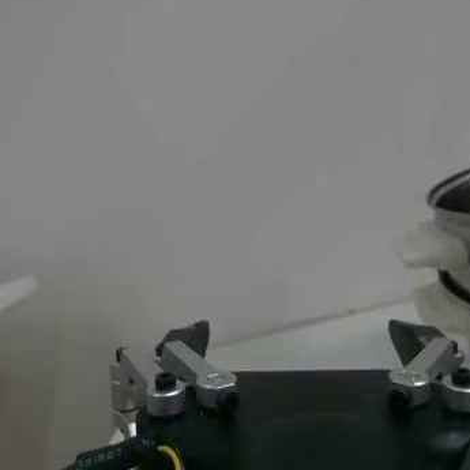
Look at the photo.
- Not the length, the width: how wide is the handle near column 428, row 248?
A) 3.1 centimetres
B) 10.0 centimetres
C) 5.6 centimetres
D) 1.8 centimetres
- C)
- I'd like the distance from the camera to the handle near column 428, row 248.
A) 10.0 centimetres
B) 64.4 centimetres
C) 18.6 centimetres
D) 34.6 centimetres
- D)
